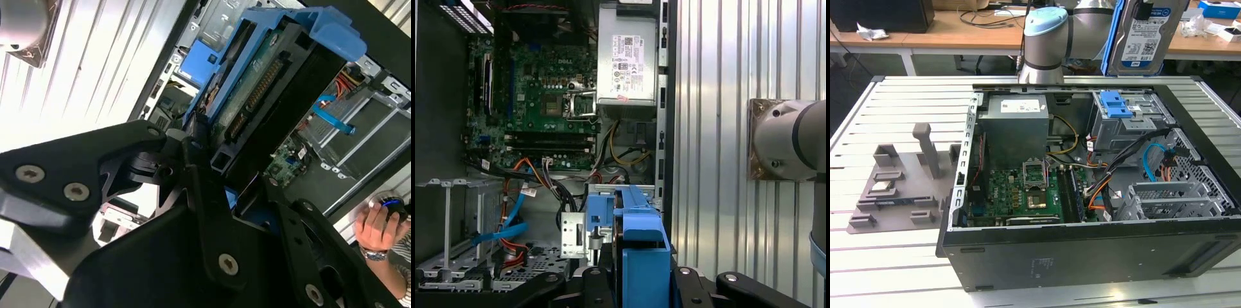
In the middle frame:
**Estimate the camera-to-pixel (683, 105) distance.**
19.7 inches

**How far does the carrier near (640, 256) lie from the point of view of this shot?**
4.4 inches

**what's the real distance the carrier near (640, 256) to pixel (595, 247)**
9.2 inches

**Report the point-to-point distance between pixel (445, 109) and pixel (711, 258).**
21.6 inches

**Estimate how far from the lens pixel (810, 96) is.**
19.8 inches

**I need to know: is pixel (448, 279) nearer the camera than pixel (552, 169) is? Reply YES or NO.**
YES

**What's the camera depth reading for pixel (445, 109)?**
16.0 inches

